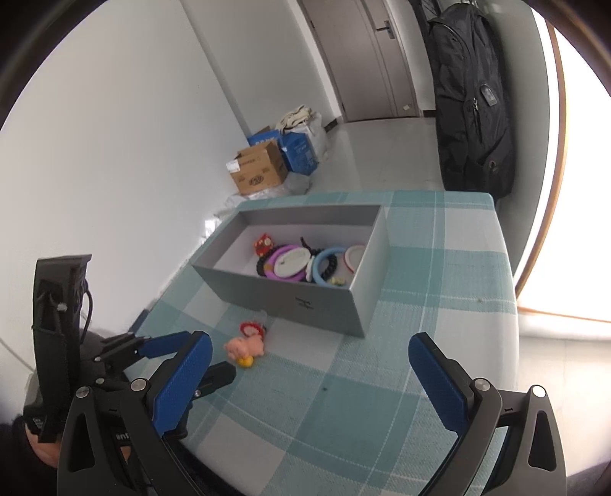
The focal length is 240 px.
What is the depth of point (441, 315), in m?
0.17
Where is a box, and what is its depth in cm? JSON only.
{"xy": [228, 262], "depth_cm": 27.7}
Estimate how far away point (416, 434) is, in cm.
11.5
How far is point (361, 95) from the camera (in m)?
1.95
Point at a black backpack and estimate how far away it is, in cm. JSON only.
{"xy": [474, 129], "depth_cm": 29.6}
